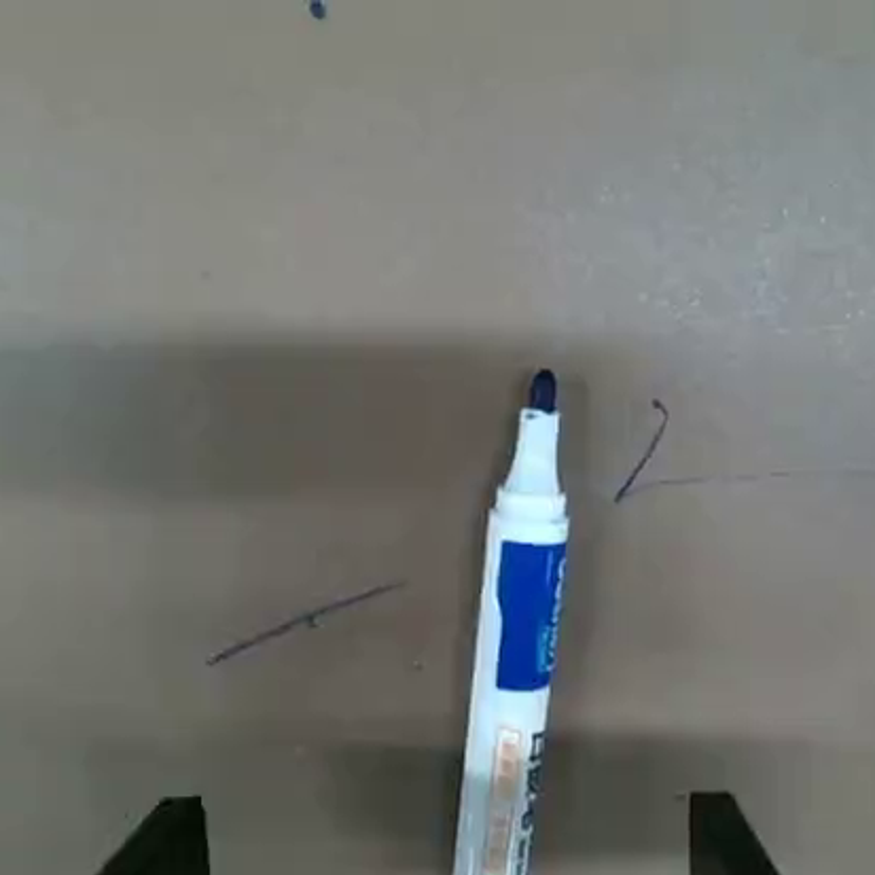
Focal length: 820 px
(1) Is the marker near (528, 520) less than 3 inches from where the fingers end? Write 1 for yes and 0 for no.
Solution: 1
